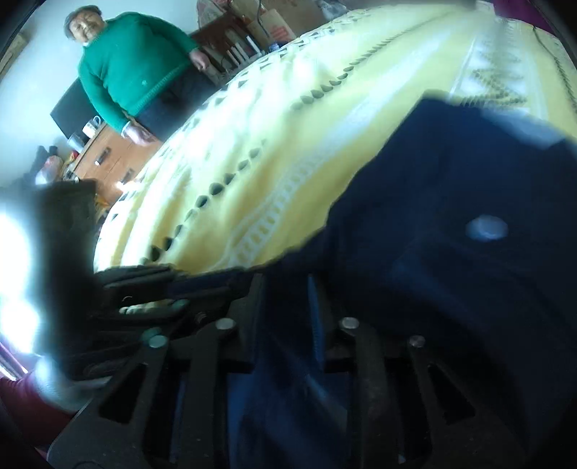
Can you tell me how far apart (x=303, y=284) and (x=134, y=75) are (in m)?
0.924

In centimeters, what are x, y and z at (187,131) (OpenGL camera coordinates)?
(-22.2, 23.0, -42.7)

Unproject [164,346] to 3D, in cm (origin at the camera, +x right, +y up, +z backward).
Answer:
(-3.9, -3.6, -5.7)

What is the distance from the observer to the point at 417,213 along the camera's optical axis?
0.104 meters

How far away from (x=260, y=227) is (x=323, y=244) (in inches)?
2.36

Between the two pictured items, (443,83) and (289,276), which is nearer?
(289,276)

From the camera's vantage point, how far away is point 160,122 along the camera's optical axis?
0.683 m

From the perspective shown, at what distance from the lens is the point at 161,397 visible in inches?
1.65

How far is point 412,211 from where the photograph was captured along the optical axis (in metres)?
0.105

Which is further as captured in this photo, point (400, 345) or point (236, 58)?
point (236, 58)

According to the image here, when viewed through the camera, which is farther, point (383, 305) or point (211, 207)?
point (211, 207)

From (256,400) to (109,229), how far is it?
45.9cm

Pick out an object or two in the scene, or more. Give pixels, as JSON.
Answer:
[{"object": "green sweater", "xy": [133, 65]}]

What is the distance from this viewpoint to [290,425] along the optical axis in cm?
7.1

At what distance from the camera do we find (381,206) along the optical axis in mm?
114

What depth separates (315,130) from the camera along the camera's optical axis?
0.671ft

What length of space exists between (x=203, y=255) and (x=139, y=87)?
0.828 m

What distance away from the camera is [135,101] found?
58.8 centimetres
